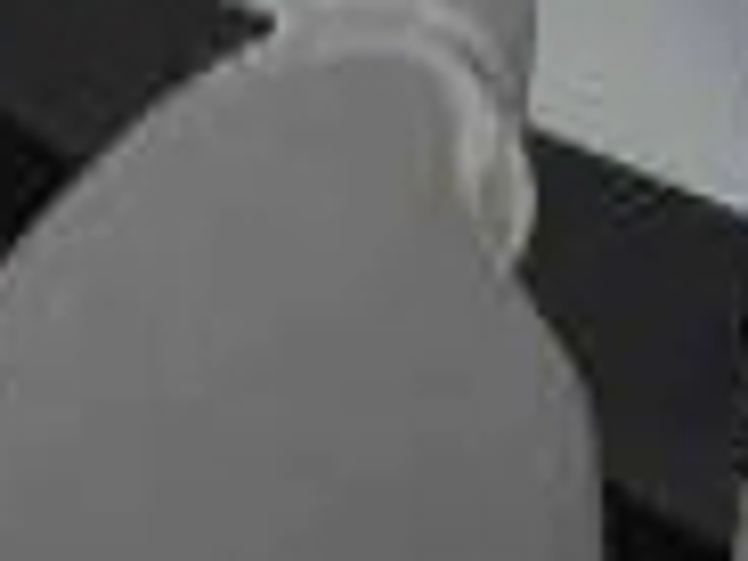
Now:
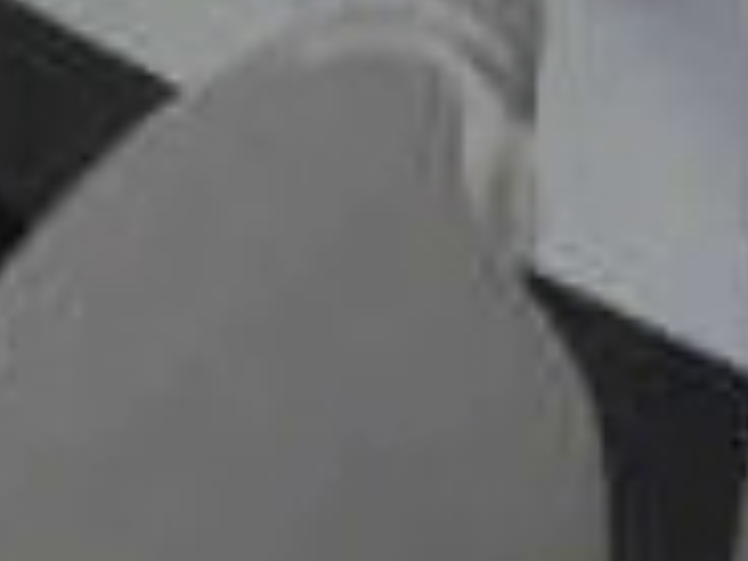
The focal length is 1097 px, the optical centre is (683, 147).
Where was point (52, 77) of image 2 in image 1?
[92, 0]
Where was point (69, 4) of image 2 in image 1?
out of view
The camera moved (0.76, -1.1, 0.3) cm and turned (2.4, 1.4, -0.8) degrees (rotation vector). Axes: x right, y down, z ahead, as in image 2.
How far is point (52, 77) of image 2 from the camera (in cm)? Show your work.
In image 1: (92, 0)
Lens distortion: too large to triangulate
Depth by eye ≈ 33.9 cm
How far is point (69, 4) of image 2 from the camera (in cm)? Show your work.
In image 1: out of view, so can't triangulate
Depth by eye ≈ 29.6 cm
